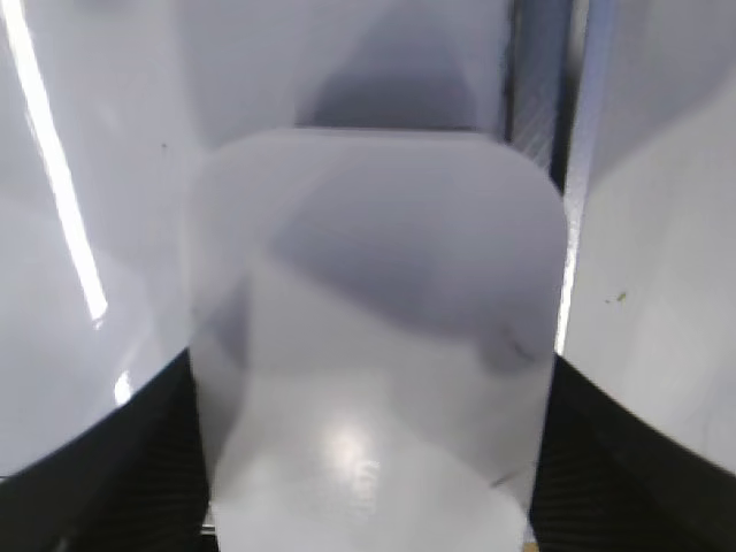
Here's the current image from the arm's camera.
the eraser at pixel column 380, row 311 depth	4 in.
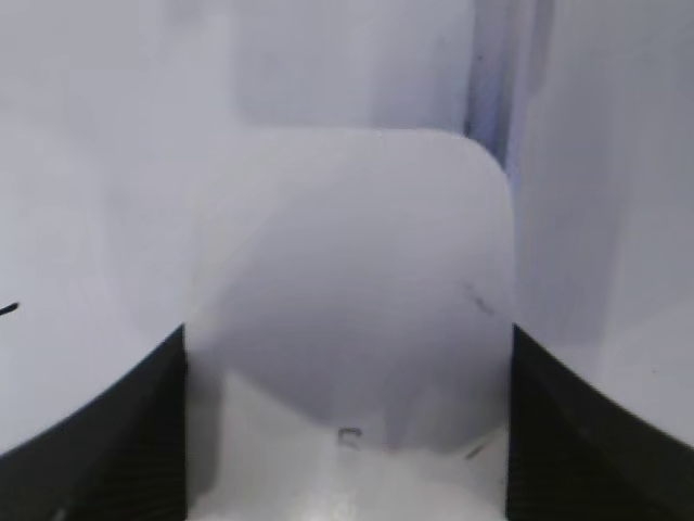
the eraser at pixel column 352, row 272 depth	4 in.
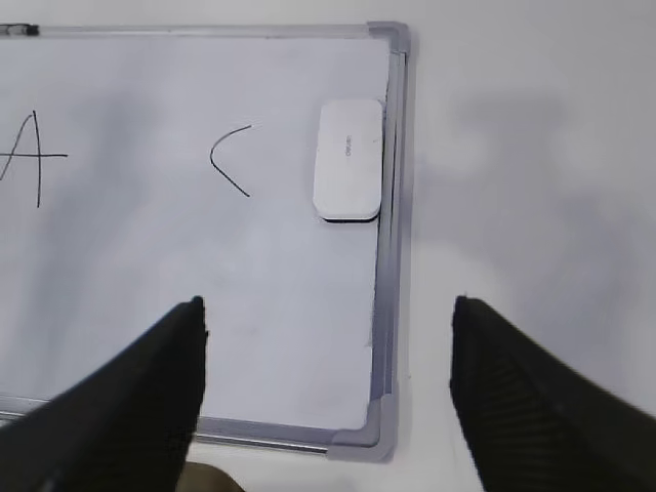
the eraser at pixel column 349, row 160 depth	18 in.
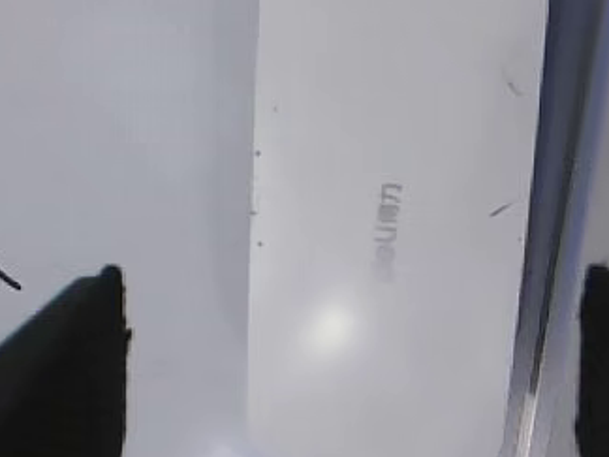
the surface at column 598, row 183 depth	9 in.
